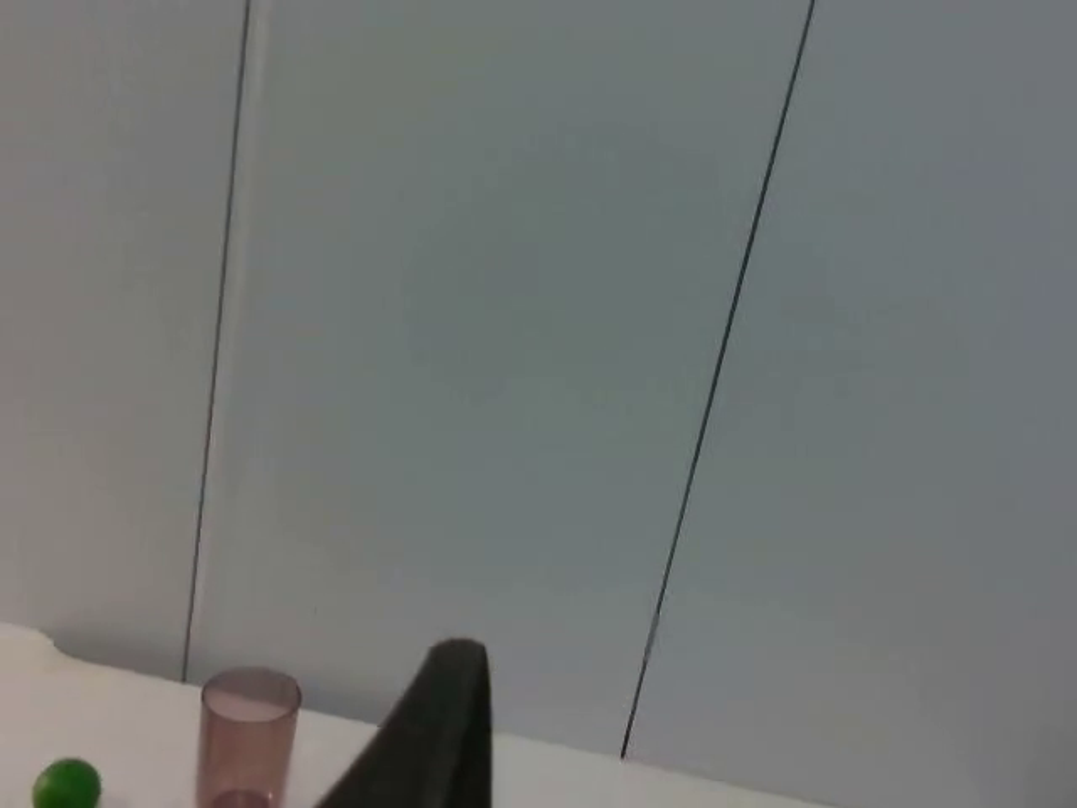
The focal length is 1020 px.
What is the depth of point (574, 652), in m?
0.90
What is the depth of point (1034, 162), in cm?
73.8
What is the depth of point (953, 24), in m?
0.71
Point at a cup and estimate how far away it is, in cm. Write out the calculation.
Position in the image: (248, 739)
Opposite edges: (200, 735), (294, 741)
Size in pixels = √((294 - 200)² + (741 - 735)²) = 94 px
Actual size ≈ 6.5 cm
Depth = focal length × actual size / size in pixels = 1020 × 6.5 / 94 = 70.5 cm
